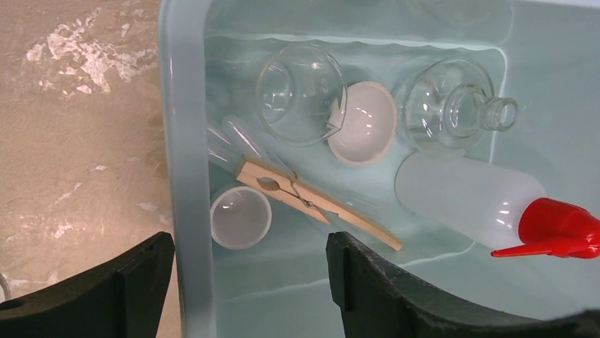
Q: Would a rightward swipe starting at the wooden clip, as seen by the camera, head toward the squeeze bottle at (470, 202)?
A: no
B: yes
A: B
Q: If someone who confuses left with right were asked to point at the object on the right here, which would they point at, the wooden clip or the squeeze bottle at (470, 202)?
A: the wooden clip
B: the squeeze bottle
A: A
